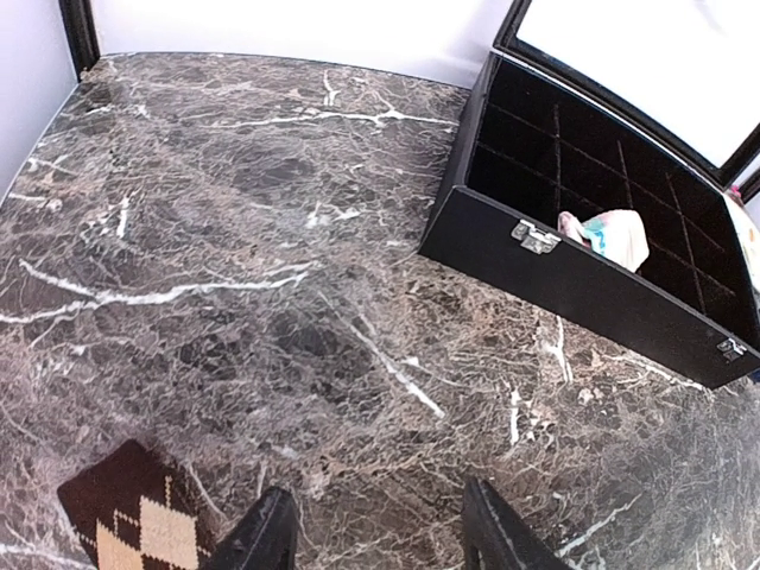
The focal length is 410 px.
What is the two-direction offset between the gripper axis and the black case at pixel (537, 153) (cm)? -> It's 16.1 centimeters right and 5.6 centimeters up in the gripper's frame.
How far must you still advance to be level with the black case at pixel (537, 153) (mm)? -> About 321 millimeters, forward only.
